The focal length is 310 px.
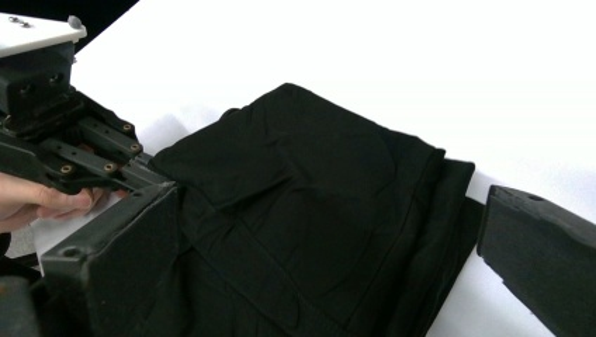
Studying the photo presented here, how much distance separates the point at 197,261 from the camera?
200 mm

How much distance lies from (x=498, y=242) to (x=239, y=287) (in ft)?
0.459

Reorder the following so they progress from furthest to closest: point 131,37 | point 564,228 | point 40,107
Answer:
1. point 131,37
2. point 40,107
3. point 564,228

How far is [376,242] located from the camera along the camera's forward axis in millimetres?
166

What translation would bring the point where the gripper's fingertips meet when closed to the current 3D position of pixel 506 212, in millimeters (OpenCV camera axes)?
(47, 5, -31)

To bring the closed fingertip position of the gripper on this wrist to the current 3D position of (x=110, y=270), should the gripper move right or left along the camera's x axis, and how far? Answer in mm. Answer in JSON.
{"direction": "left", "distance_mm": 43}

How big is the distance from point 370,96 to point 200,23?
0.896 feet

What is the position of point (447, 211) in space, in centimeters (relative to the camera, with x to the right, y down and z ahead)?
(7.9, 2.3, 16.1)

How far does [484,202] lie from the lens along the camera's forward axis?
0.531 ft

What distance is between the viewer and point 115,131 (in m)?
0.217

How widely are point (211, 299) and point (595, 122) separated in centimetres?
23.7

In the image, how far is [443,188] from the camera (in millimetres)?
168

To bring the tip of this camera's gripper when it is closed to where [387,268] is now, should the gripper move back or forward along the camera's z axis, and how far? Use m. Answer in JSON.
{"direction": "forward", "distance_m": 0.044}

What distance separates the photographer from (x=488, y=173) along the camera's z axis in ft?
0.554

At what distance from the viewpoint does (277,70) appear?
11.16 inches

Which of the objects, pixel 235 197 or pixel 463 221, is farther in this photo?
pixel 235 197

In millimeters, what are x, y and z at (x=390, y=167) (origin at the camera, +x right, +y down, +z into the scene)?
(56, 0, 186)

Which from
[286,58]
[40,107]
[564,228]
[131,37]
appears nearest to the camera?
[564,228]

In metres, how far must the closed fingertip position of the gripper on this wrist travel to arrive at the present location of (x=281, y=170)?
0.097

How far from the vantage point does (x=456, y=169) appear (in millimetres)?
170

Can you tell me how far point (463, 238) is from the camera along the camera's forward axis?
0.154 m

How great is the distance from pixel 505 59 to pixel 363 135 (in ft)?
0.350

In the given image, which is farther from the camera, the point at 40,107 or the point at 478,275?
the point at 40,107

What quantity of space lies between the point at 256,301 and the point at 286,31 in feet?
0.835

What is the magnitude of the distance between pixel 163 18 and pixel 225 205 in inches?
14.31

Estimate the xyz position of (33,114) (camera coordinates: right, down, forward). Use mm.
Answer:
(-173, -35, 198)
